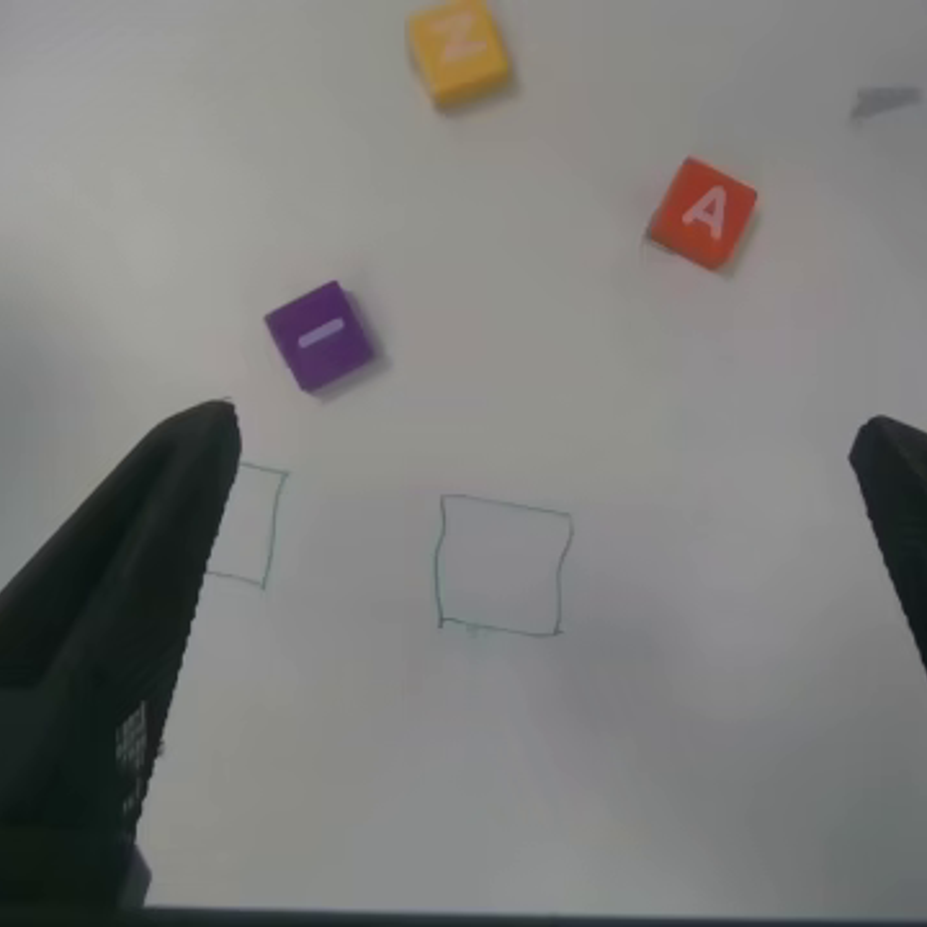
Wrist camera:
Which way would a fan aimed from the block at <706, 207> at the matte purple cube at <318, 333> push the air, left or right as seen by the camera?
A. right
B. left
B. left
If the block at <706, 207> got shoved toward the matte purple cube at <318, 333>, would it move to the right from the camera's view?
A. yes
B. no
B. no
